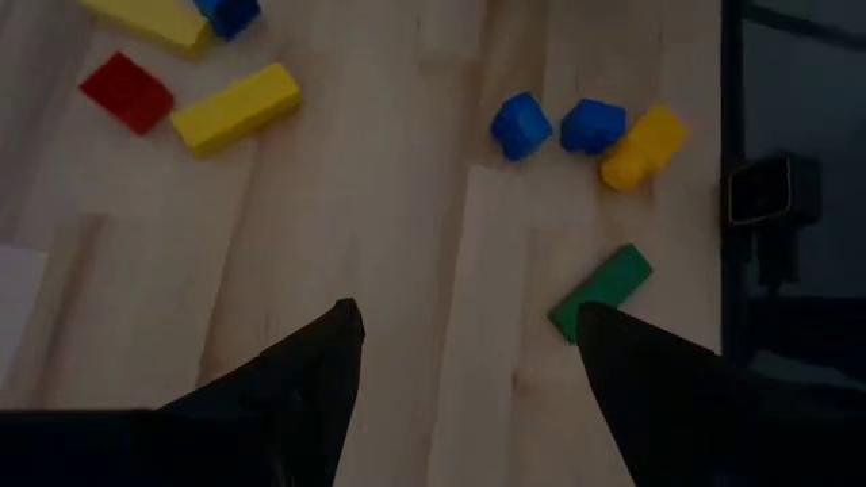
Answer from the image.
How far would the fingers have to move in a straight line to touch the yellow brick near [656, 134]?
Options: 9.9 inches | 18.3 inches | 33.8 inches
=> 9.9 inches
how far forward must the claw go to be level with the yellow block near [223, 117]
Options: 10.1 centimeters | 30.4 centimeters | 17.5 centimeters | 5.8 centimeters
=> 17.5 centimeters
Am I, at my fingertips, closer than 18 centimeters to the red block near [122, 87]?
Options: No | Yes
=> No
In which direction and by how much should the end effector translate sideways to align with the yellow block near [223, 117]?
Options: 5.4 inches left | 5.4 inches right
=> 5.4 inches left
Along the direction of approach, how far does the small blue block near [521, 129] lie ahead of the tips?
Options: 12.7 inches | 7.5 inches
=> 7.5 inches
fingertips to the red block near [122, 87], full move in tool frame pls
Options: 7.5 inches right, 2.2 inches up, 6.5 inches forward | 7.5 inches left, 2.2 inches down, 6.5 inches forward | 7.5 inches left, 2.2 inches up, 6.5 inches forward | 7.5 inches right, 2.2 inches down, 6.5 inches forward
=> 7.5 inches left, 2.2 inches up, 6.5 inches forward
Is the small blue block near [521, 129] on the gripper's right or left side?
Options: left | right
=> right
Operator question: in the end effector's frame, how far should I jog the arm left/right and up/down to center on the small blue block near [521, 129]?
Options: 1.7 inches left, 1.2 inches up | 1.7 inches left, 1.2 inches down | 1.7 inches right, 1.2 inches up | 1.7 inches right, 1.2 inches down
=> 1.7 inches right, 1.2 inches up
